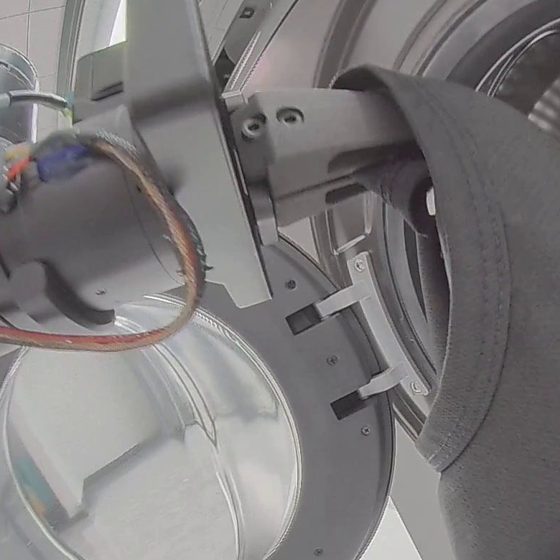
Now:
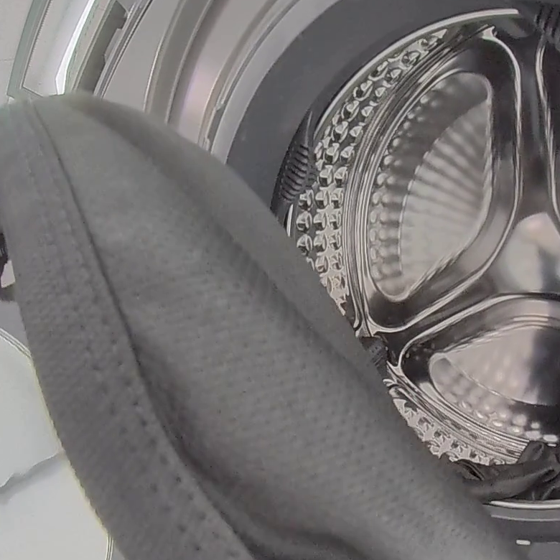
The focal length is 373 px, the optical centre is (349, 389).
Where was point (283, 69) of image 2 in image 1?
[469, 52]
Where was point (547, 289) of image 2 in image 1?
out of view
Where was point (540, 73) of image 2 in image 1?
out of view
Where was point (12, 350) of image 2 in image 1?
[193, 320]
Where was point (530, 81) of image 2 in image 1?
out of view
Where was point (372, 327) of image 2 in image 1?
hidden
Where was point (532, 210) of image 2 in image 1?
out of view
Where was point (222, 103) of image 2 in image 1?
hidden
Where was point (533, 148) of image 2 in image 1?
out of view
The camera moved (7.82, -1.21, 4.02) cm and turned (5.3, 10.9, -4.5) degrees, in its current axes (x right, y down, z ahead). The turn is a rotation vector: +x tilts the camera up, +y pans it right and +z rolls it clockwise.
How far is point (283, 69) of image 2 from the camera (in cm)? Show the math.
In image 1: (469, 52)
Lens distortion: too large to triangulate
Estimated depth: about 14.2 cm
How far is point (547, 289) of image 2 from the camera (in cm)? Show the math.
In image 1: out of view, so can't triangulate
Estimated depth: about 36.2 cm
